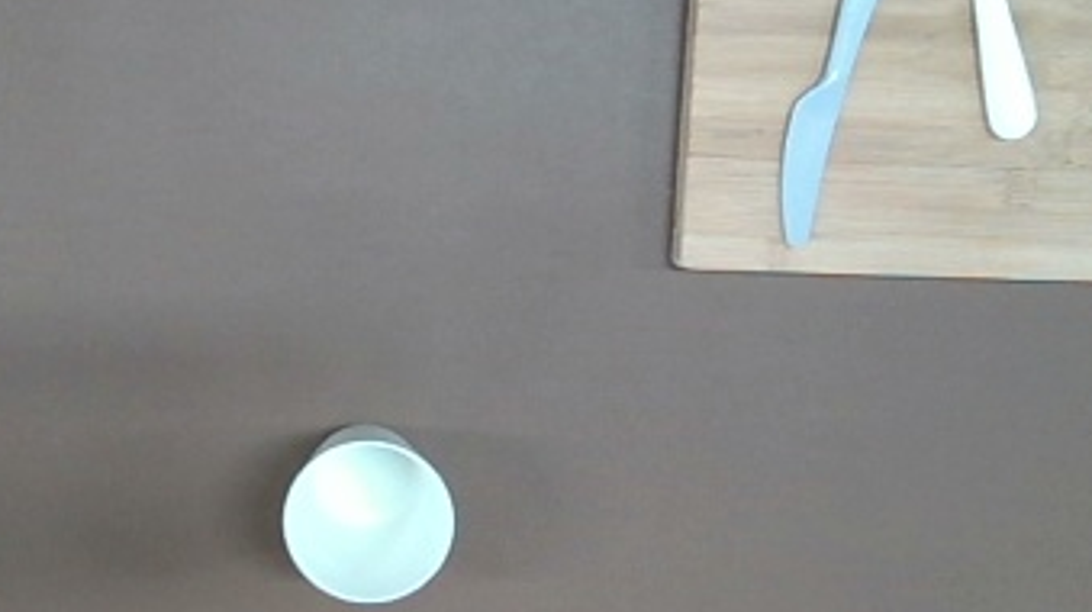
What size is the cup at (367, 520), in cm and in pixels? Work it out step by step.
True size ≈ 7.6 cm
Endpoints: (309, 462), (427, 580)
Size in the image = sqrt((427 - 309)^2 + (580 - 462)^2) = 167 px
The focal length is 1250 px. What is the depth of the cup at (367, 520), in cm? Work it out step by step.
Distance = focal length * true size / size in the image = 1250 * 7.6 / 167 = 56.9 cm
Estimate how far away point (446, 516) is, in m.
0.565
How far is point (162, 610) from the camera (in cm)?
65.2
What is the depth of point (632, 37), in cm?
60.6
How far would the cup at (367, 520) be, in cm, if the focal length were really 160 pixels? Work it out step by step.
Distance = focal length * true size / size in the image = 160 * 7.6 / 167 = 7.3 cm
